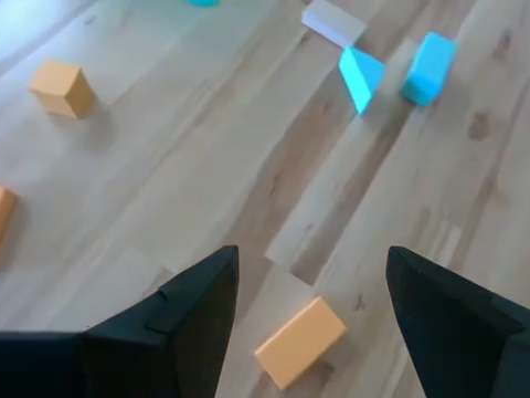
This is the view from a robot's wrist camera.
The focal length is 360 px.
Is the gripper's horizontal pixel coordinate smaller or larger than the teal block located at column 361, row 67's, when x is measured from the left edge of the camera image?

Smaller

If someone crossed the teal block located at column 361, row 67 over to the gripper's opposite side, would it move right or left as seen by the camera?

Left

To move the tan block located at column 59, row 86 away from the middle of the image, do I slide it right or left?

Left

